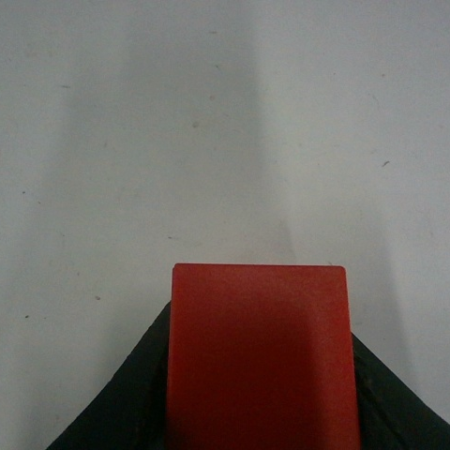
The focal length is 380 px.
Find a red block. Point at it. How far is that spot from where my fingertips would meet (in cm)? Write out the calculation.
Where the fingertips would meet: pixel (246, 318), depth: about 10.1 cm
Red block: pixel (262, 375), depth: about 7.0 cm
Forward = object depth - fingertip depth = 7.0 - 10.1 = -3.1 cm
Right of the fingertips: about 0.0 cm
Down from the fingertips: about 0.4 cm
Straight-line distance = sqrt(forward^2 + right^2 + down^2) = sqrt((-3.1)^2 + 0.0^2 + 0.4^2) = 3.1 cm
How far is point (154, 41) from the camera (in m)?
0.15
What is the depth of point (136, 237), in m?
0.12
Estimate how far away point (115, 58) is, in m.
0.15
